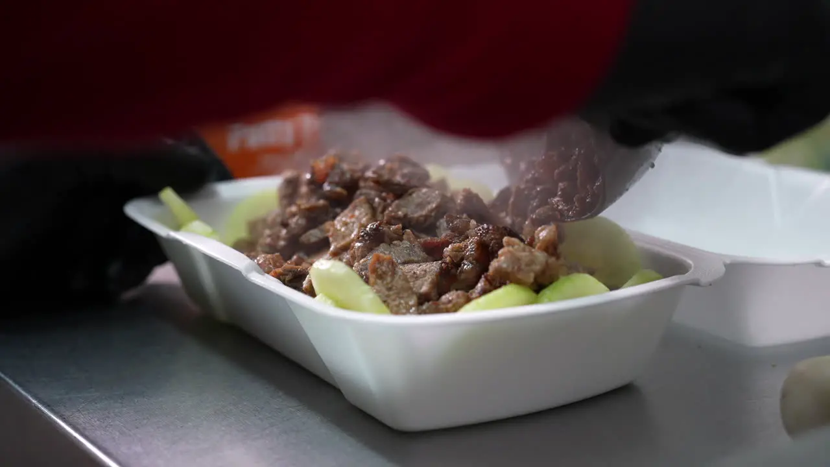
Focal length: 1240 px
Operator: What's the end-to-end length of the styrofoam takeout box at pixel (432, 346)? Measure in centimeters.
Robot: 22.0
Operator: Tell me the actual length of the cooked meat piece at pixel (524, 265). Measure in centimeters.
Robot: 2.9
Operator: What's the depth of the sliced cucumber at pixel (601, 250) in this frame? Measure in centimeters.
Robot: 56.9
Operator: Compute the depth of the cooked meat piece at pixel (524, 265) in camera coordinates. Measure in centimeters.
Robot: 50.9
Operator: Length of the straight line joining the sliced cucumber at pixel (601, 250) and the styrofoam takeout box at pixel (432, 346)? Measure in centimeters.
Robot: 13.1
